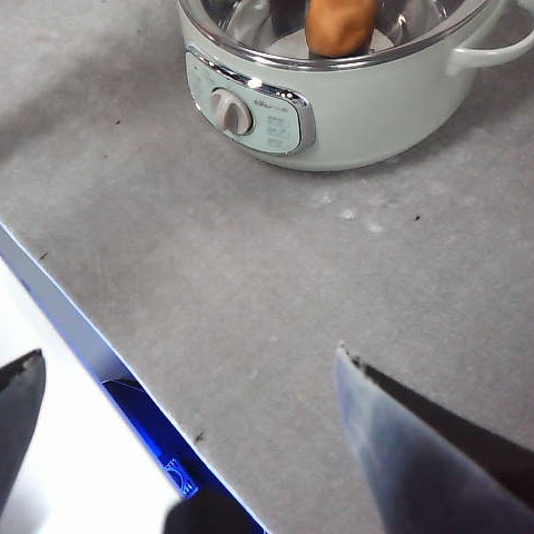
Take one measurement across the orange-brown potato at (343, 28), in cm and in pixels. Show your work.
Real size ≈ 5.3 cm
Endpoints: (305, 28), (373, 28)
Size in pixels = 373 − 305 = 68 px
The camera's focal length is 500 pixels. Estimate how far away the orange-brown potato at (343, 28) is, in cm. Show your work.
Depth = focal length × real size / size in pixels = 500 × 5.3 / 68 = 39.0 cm
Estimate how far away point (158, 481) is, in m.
0.364
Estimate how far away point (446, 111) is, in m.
0.397
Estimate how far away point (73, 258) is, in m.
0.458
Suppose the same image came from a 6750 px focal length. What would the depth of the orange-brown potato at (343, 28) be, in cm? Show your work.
Depth = focal length × real size / size in pixels = 6750 × 5.3 / 68 = 526.1 cm
